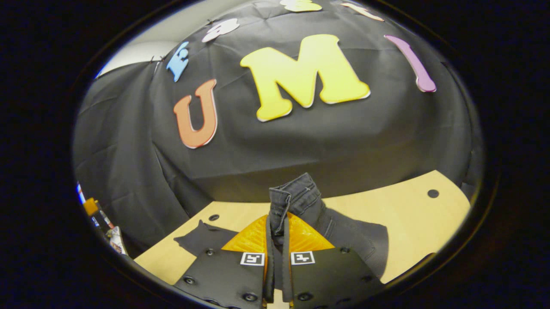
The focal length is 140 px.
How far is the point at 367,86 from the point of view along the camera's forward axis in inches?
11.30

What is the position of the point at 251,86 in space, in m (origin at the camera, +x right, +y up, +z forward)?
(-0.085, 0.274, 0.396)

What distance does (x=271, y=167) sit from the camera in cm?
47.3

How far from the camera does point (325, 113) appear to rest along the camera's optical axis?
1.179 feet

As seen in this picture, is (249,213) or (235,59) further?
(249,213)

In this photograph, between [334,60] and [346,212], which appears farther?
[346,212]

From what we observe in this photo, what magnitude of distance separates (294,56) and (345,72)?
16.9 centimetres

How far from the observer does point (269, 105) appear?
40.0cm

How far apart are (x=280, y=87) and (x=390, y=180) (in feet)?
1.788

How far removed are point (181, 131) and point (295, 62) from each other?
0.597 m

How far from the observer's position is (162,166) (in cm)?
62.5

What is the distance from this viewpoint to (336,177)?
1.420ft

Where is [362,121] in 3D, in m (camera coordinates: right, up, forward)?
(0.248, 0.121, 0.330)

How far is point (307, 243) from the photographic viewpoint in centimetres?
7.8

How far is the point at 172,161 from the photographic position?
2.035 ft

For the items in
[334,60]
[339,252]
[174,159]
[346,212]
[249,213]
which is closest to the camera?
[339,252]

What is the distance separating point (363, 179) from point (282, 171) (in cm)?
29.5
